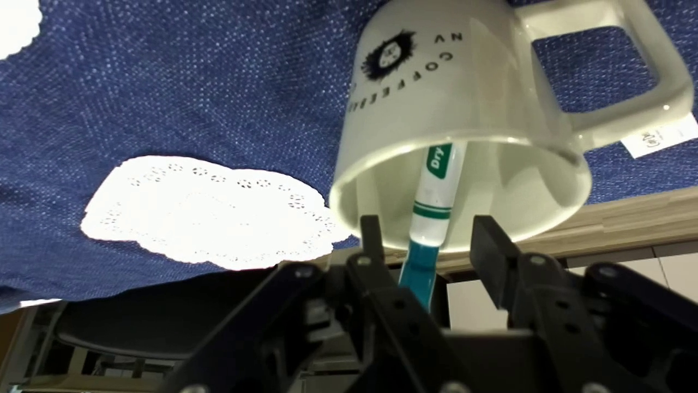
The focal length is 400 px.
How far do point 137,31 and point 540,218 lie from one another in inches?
7.68

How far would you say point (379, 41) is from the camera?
0.157 metres

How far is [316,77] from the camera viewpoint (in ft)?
0.679

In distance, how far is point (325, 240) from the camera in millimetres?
411

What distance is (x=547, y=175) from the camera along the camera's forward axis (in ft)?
0.515

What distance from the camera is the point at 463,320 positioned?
8.995 feet

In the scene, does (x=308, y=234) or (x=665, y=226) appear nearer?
(x=308, y=234)

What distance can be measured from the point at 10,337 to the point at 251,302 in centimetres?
391.0

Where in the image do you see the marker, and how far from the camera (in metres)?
[434, 201], 0.176 metres

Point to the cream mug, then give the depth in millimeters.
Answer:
(426,103), 126 millimeters

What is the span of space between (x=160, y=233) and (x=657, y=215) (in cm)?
239.4

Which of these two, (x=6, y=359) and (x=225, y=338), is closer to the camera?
(x=225, y=338)

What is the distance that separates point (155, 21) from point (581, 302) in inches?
7.65

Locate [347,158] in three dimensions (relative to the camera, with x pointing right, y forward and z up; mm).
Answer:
(-2, 142, 14)

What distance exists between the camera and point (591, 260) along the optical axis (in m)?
2.525

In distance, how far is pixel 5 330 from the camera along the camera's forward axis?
297.0 cm

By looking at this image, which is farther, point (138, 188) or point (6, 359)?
point (6, 359)

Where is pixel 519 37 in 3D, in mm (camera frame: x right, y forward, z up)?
(62, 148, 59)

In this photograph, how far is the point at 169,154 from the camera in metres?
0.274
